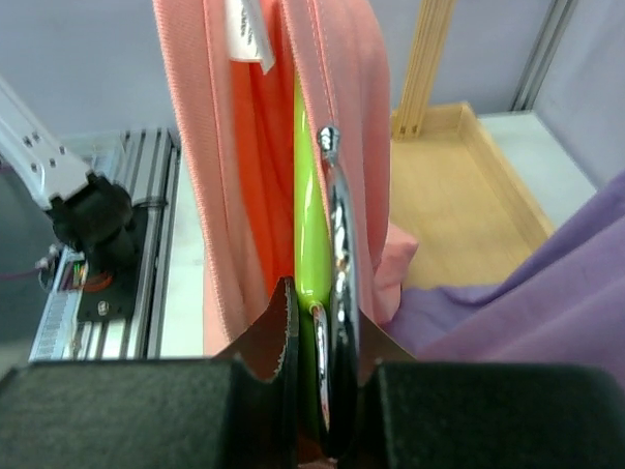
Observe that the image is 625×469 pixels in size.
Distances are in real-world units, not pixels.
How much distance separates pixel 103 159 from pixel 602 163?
0.869 meters

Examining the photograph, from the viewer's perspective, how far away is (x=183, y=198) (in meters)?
0.677

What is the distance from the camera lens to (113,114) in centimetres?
74.4

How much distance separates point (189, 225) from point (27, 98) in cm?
37.2

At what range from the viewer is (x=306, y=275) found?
0.417 feet

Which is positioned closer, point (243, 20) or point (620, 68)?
point (243, 20)

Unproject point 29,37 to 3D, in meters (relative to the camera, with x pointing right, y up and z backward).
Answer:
(-0.433, 0.300, -0.623)

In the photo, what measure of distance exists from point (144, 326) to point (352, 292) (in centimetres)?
50.5

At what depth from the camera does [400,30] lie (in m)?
0.688

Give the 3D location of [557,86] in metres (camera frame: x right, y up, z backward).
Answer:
(0.463, 0.280, -0.750)

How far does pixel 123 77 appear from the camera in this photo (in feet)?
2.269

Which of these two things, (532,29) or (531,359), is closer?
(531,359)

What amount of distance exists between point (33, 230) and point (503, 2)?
857 mm

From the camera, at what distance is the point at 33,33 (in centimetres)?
62.0

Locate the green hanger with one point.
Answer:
[308, 211]

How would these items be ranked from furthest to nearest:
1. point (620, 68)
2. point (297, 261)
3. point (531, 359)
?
point (620, 68) > point (531, 359) > point (297, 261)

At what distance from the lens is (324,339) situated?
0.352ft

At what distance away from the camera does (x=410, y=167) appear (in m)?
0.705
